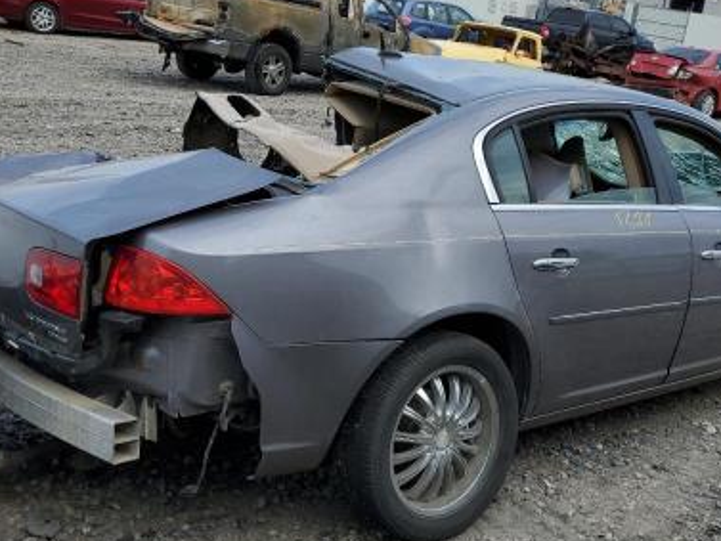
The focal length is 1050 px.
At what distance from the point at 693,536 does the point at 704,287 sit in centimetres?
108

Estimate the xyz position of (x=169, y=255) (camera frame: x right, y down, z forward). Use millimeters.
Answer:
(-556, -43, 3108)

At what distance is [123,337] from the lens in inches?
127

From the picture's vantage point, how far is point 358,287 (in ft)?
10.8

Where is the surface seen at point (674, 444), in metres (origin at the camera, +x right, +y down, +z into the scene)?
(1.44, 0.80, 4.74)

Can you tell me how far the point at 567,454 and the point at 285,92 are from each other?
11780 millimetres

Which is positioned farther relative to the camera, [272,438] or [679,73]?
[679,73]

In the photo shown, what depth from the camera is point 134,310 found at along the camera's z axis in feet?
10.4

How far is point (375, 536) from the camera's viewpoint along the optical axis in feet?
12.1

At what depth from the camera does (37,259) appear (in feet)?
10.9

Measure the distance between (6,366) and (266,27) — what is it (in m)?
11.9

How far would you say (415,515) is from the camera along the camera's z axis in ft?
11.7

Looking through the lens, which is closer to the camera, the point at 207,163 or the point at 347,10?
the point at 207,163

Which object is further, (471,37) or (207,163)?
(471,37)

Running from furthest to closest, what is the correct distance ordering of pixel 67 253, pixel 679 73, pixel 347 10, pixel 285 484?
pixel 679 73, pixel 347 10, pixel 285 484, pixel 67 253

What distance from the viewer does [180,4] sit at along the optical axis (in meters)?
16.1

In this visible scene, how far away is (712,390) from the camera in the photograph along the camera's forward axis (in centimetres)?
543

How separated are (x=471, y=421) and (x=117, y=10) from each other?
18.5 m

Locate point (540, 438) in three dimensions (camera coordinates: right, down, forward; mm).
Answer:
(802, 751, 4643)

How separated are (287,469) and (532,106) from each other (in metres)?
1.67

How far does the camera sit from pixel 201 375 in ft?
10.3

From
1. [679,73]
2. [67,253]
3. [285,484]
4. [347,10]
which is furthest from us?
[679,73]

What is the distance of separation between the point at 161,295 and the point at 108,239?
0.25 m
